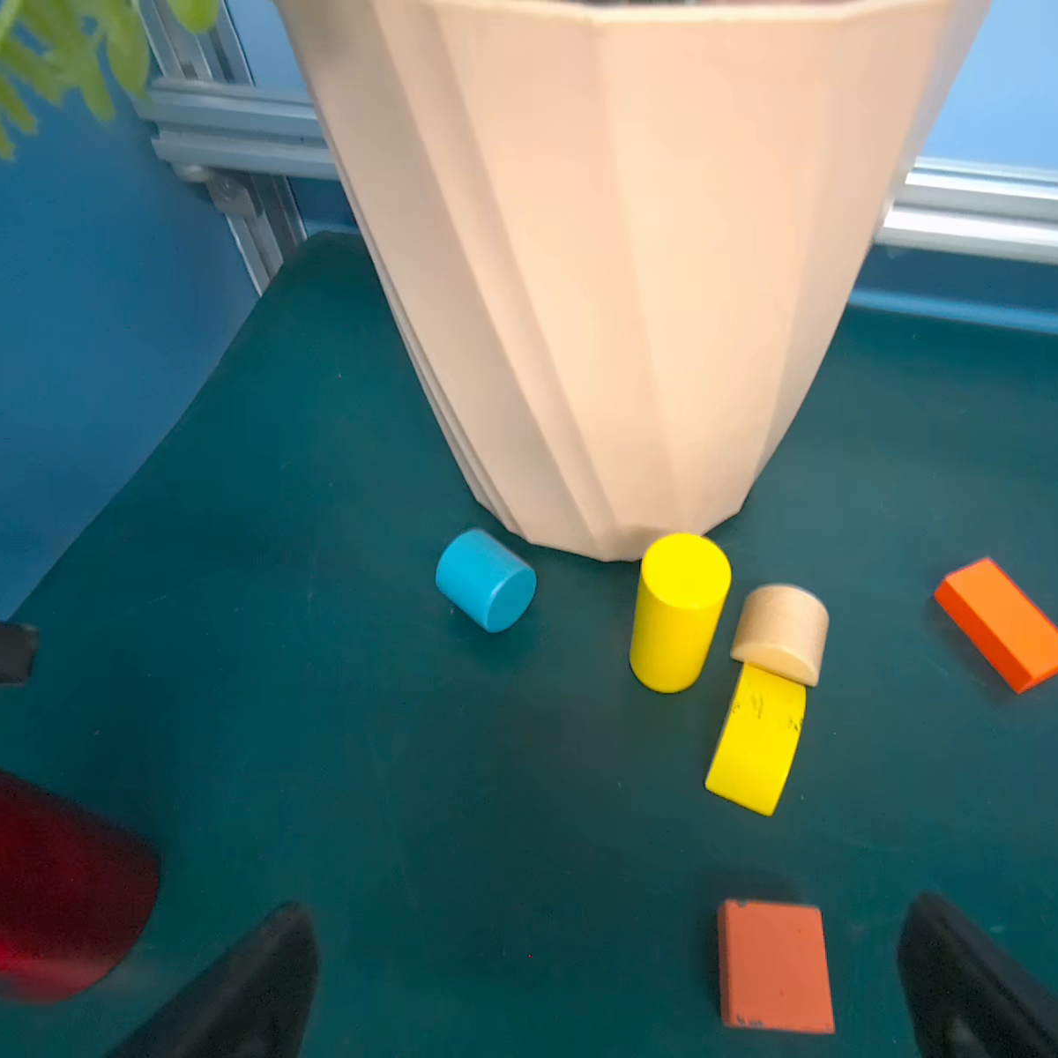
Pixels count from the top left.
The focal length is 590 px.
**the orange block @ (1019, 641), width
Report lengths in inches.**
Something like 1.1 inches.

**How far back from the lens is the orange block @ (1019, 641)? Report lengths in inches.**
I'd estimate 9.1 inches.

